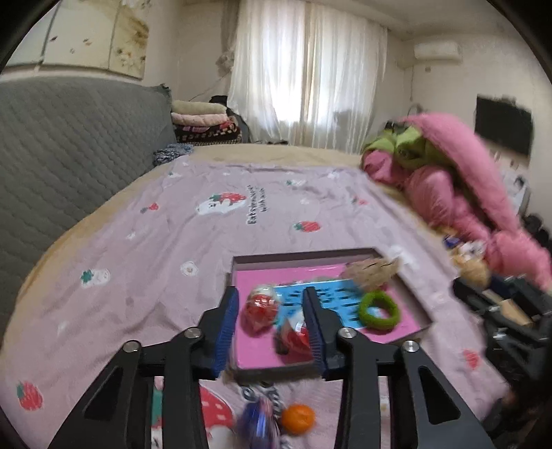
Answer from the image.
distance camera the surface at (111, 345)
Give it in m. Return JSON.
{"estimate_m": 0.215}
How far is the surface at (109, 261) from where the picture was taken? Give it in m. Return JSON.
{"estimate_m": 0.364}
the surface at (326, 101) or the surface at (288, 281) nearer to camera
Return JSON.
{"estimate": "surface at (288, 281)"}
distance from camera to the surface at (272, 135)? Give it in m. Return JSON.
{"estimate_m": 2.557}
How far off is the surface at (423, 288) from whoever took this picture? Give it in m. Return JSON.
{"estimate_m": 0.356}
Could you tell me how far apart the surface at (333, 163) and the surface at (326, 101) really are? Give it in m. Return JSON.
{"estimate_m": 1.845}
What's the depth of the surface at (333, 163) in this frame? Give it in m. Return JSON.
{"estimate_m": 1.213}
